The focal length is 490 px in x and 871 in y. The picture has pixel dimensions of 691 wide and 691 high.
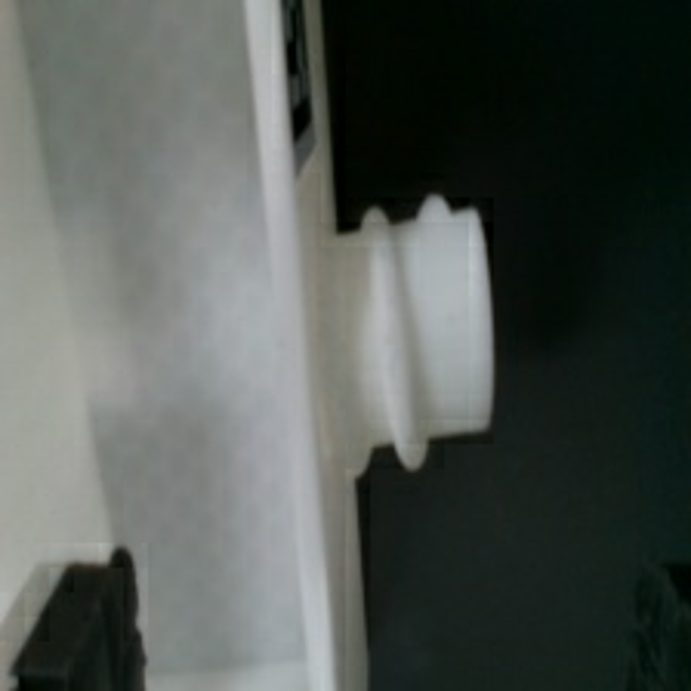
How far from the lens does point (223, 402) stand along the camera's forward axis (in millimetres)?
116

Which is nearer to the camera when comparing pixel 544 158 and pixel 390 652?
pixel 544 158

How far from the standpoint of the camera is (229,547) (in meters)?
0.124

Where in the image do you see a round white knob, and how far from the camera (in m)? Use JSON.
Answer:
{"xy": [433, 334], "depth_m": 0.074}

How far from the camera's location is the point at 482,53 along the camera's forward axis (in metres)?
0.101

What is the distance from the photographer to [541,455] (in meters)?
0.117

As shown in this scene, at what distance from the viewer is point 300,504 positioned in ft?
0.227

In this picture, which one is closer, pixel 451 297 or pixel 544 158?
pixel 451 297

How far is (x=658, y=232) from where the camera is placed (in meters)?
0.106

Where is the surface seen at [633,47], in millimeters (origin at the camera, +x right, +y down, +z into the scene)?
(57, -33, 99)

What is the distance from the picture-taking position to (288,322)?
65 millimetres

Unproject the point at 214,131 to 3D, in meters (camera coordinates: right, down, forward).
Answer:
(-0.029, -0.025, 0.104)

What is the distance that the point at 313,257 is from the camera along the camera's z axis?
0.073 m

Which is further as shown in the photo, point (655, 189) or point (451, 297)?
point (655, 189)

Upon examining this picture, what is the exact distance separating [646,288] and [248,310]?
8.9cm

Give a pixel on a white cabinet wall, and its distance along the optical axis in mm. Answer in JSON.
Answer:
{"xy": [171, 371], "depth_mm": 115}

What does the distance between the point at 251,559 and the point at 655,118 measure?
0.108 meters

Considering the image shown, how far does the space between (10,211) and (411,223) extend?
0.085m
